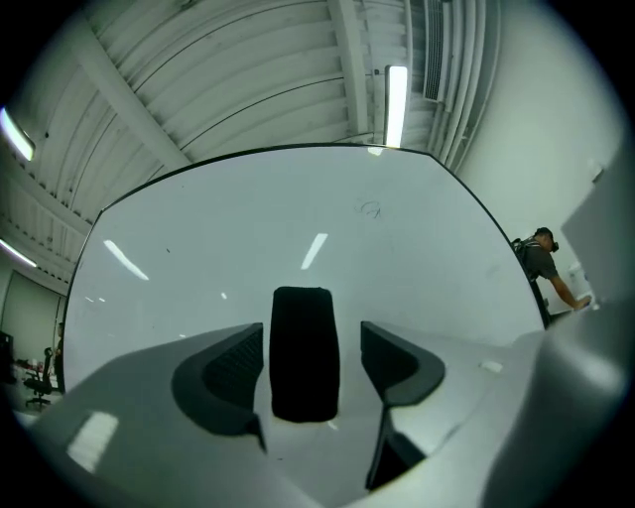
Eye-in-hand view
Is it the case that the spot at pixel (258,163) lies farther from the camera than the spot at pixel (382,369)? Yep
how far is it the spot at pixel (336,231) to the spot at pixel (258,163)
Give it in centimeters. Approximately 20.9 cm
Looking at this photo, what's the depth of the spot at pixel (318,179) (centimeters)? Approximately 23.3 cm
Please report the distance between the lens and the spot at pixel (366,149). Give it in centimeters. Approximately 32.1 cm
